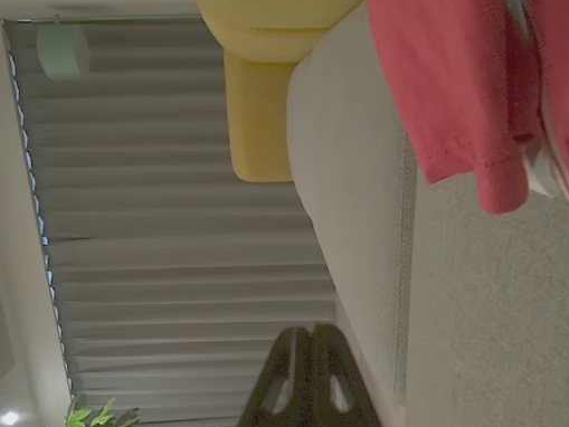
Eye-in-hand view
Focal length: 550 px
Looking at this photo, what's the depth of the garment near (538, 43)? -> ~0.166 metres
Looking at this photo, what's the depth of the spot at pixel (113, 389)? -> ~4.147 metres
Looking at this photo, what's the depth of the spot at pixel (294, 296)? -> ~4.077 metres
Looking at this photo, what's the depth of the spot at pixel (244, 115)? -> ~2.977 metres
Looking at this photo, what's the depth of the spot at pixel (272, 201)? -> ~3.962 metres
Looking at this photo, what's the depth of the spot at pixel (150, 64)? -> ~3.796 metres
